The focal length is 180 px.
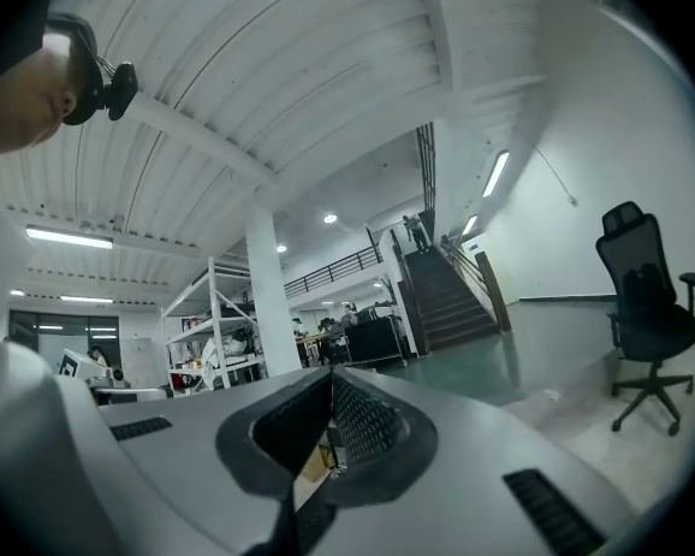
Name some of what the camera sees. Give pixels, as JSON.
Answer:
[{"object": "office chair", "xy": [645, 318]}]

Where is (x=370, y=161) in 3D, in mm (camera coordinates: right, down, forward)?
(839, -3904, 5535)

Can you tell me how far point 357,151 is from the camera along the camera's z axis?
5.177 feet

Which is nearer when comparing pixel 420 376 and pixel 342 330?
pixel 420 376

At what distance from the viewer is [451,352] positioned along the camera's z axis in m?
2.494

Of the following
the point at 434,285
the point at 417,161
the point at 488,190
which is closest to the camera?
the point at 488,190

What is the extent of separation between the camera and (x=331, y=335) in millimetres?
3885

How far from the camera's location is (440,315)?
342.0 cm

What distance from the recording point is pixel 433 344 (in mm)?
2904

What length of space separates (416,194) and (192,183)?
7.586m

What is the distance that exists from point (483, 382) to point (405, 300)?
182.6 centimetres

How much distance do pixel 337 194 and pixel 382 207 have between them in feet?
7.552

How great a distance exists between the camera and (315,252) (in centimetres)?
904.0

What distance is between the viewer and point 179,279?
2.928 metres

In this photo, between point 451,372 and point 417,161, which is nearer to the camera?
point 451,372

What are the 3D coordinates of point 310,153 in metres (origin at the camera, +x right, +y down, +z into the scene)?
(-0.365, -1.313, 1.669)

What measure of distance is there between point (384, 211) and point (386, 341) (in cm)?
665.1

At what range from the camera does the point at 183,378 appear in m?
3.734
